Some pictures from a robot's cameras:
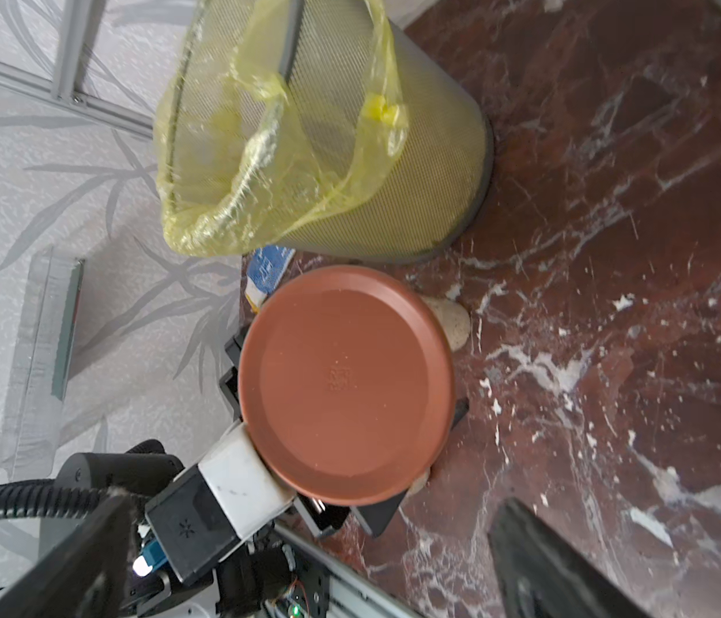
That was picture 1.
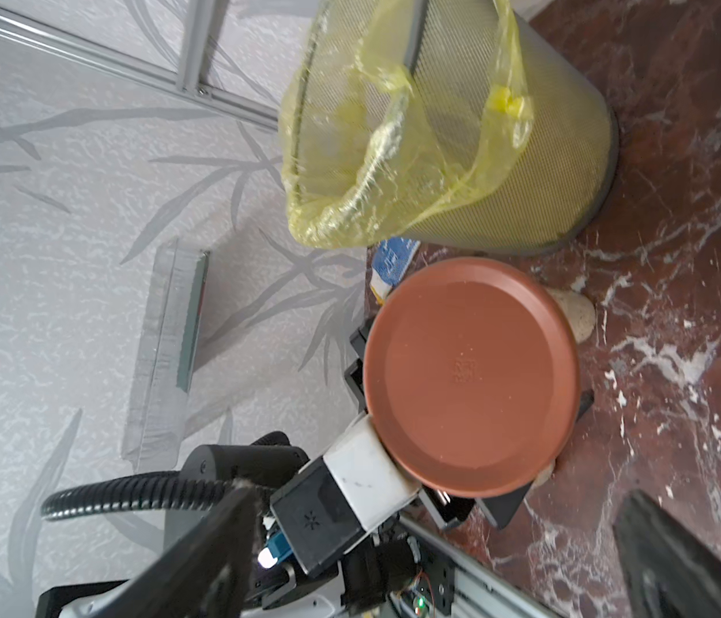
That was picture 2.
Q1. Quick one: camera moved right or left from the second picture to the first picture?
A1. right

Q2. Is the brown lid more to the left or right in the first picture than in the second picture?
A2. left

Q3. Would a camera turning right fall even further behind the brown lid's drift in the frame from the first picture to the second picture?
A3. no

